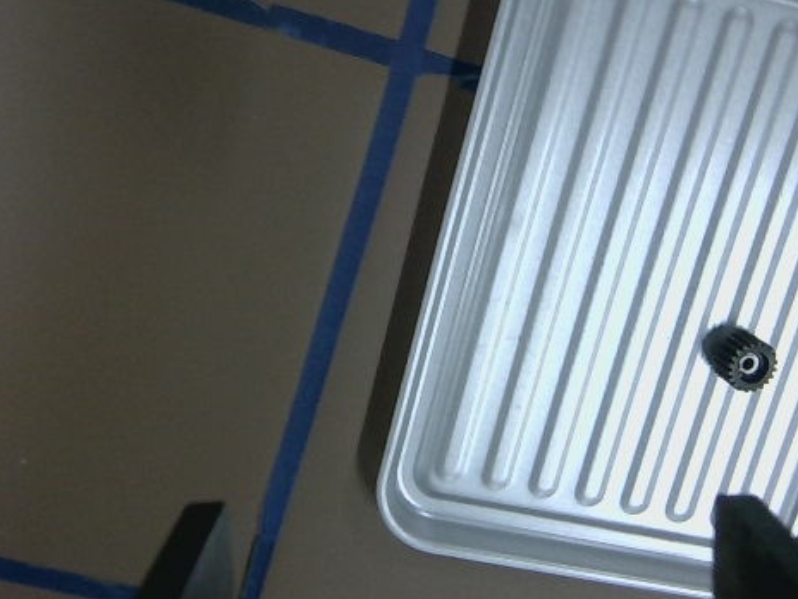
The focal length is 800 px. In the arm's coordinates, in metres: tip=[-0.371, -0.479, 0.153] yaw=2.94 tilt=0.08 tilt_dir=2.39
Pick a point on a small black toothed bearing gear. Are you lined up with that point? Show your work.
Small black toothed bearing gear: at (738, 357)
Going straight down, the gripper lands at: (410, 316)
Offset right in the picture ≈ 0.127 m
Offset up in the picture ≈ -0.018 m
Picture right, in the arm's axes = (cos(yaw), sin(yaw)) = (cos(2.94), sin(2.94)) = (-0.980, 0.200)
Picture up, in the arm's axes = (-sin(yaw), cos(yaw)) = (-0.200, -0.980)
Move = offset right × picture right + offset up × picture up = 0.127 × (-0.980, 0.200) + (-0.018) × (-0.200, -0.980) = (-0.121, 0.043) m
New position = tip + move = (-0.371, -0.479) + (-0.121, 0.043) = (-0.492, -0.436) m
Length of the move = √((-0.121)² + 0.043²) = 0.128 m
Lined up (within 0.02 m)? 0.128 ≥ 0.02, so no
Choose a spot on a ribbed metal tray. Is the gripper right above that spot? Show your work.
Ribbed metal tray: at (707, 142)
Going straight down, the gripper lands at: (410, 316)
Offset right in the picture ≈ 0.115 m
Offset up in the picture ≈ 0.065 m
Picture right, in the arm's axes = (cos(yaw), sin(yaw)) = (cos(2.94), sin(2.94)) = (-0.980, 0.200)
Picture up, in the arm's axes = (-sin(yaw), cos(yaw)) = (-0.200, -0.980)
Move = offset right × picture right + offset up × picture up = 0.115 × (-0.980, 0.200) + 0.065 × (-0.200, -0.980) = (-0.126, -0.041) m
New position = tip + move = (-0.371, -0.479) + (-0.126, -0.041) = (-0.497, -0.520) m
Length of the move = √((-0.126)² + (-0.041)²) = 0.133 m
Lined up (within 0.02 m)? 0.133 ≥ 0.02, so no
